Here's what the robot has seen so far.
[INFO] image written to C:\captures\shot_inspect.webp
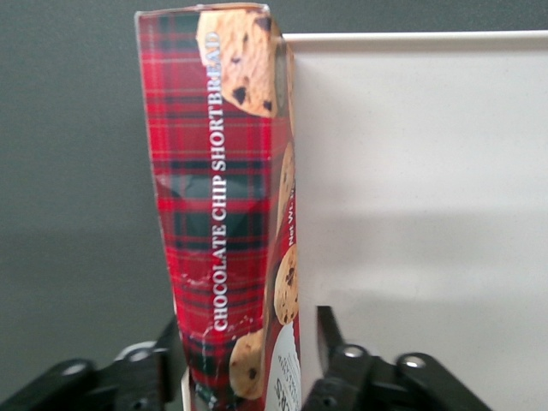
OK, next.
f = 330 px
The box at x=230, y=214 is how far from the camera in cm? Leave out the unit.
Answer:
9.9
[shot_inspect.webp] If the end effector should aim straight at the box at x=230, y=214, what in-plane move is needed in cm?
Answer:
left 0.2, up 6.1
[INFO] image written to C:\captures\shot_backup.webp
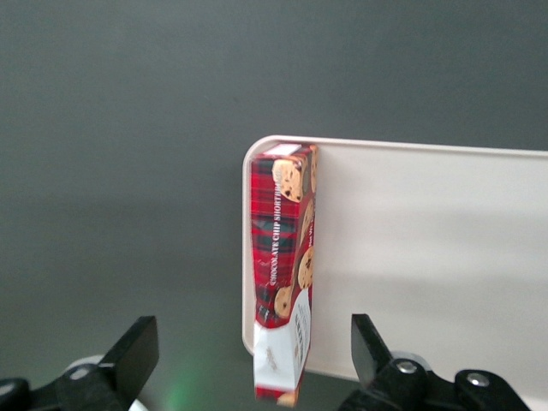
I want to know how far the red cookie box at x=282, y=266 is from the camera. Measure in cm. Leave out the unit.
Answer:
21.2
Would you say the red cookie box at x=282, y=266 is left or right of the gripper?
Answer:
right
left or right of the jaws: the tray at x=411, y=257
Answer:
right
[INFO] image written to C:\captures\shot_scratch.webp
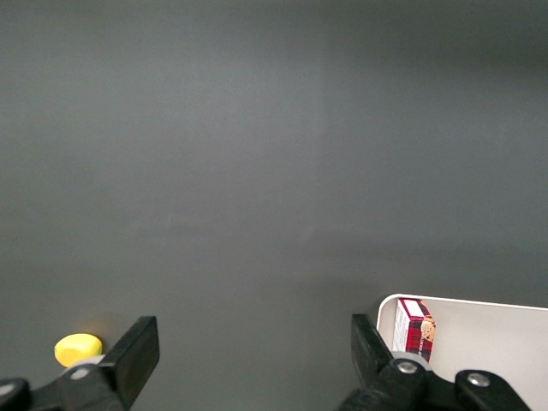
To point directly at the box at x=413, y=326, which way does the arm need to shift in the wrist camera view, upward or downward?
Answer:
down
